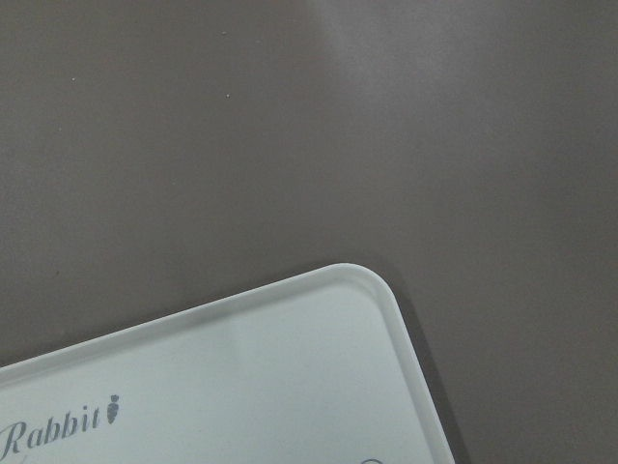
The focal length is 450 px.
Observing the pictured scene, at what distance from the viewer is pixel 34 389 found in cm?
29.2

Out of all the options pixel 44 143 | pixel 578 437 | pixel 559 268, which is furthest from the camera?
pixel 44 143

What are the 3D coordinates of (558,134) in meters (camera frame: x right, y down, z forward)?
(0.185, -0.074, 0.333)

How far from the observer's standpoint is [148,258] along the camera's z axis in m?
0.315

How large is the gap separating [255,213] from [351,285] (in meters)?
0.085

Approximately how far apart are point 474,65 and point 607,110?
0.104m

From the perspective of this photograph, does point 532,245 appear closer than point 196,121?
Yes

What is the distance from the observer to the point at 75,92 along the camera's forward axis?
1.149ft

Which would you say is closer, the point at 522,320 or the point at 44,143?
the point at 522,320

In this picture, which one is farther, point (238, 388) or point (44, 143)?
point (44, 143)

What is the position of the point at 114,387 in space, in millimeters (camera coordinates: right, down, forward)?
(-127, 99, 291)

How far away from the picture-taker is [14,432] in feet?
0.934

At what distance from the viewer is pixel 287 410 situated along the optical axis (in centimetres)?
28.6

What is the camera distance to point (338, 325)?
300 millimetres

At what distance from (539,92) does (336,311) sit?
0.228 m

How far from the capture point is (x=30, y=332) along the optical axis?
303mm

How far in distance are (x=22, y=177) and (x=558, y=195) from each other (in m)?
0.391

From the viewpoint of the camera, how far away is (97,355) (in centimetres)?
29.6

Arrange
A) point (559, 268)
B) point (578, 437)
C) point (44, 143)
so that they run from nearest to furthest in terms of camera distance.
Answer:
point (578, 437), point (559, 268), point (44, 143)

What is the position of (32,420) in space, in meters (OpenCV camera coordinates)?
(-0.178, 0.119, 0.286)

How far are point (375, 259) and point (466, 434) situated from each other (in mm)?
124

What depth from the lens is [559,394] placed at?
0.940 ft
